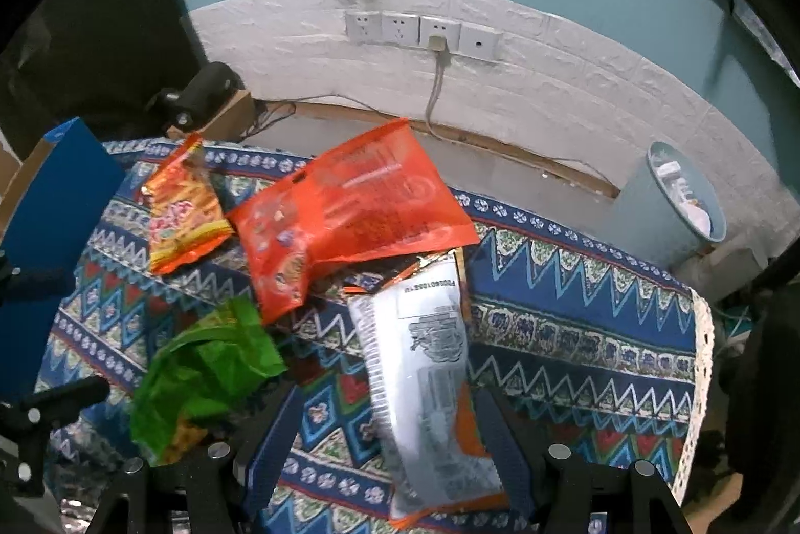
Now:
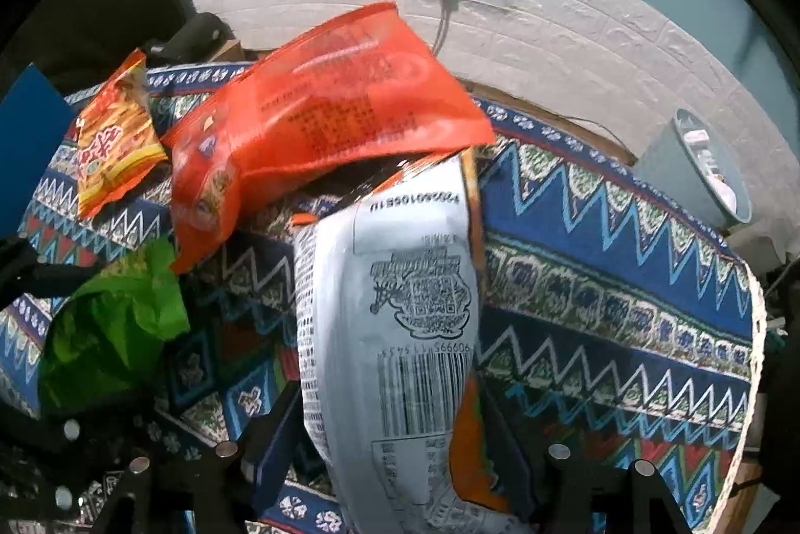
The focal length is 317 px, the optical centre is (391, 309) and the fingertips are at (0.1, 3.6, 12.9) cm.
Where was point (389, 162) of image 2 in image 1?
[411, 255]
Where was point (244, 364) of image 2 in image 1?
[314, 387]
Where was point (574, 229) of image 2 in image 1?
[534, 287]
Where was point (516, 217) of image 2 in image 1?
[494, 282]
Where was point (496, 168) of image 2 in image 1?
[480, 250]
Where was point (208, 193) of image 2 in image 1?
[286, 270]
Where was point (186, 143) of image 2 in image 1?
[261, 228]
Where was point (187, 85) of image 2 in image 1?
[240, 167]
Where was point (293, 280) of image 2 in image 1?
[351, 331]
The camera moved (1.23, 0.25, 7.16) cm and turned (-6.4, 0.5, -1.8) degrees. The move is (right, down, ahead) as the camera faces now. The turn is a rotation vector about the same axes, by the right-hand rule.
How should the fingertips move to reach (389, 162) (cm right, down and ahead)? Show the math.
Match in image 1: (411, 255)
Lens distortion: too large to triangulate
Estimated depth ≈ 11.0 cm
Right of the camera ≈ -0.1 cm
Down from the camera ≈ -5.5 cm
From the fingertips = (right, down, depth) - fingertips = (-0.1, -5.5, 11.0) - (0.1, 3.6, 12.9) = (-0.2, -9.1, -1.9) cm
Is that point where the fingertips would close? no
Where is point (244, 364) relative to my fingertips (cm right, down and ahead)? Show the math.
Match in image 1: (314, 387)
Lens distortion: too large to triangulate
Estimated depth ≈ 12.9 cm
Right of the camera ≈ -6.5 cm
Down from the camera ≈ 2.4 cm
From the fingertips = (right, down, depth) - fingertips = (-6.5, 2.4, 12.9) - (0.1, 3.6, 12.9) = (-6.6, -1.2, 0.0) cm
Is that point where the fingertips would close? no
